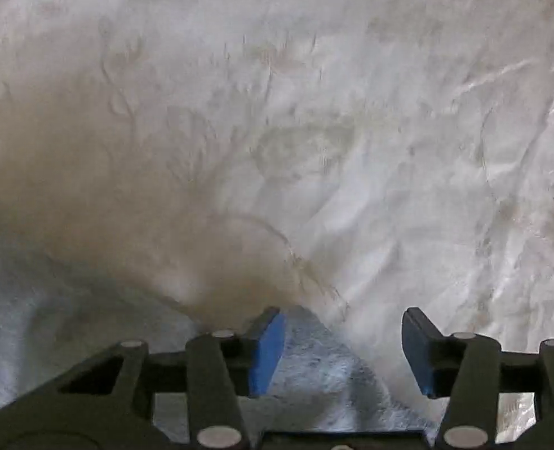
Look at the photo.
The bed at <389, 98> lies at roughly 23.7 centimeters from the camera.
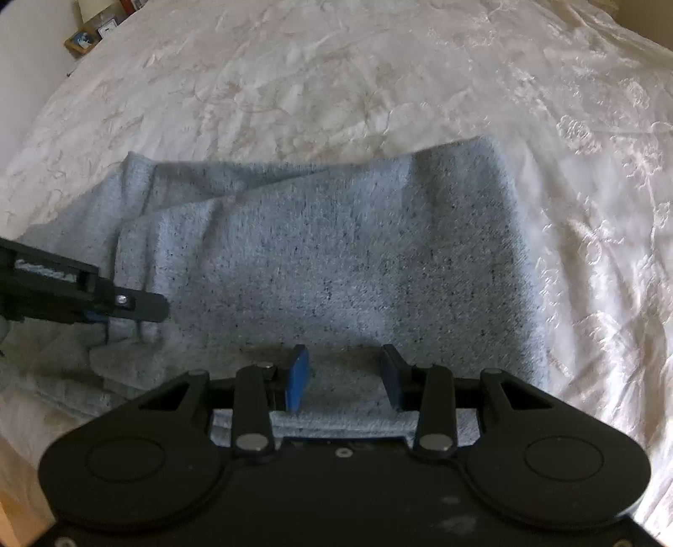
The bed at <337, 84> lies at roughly 26.5 centimeters from the camera.
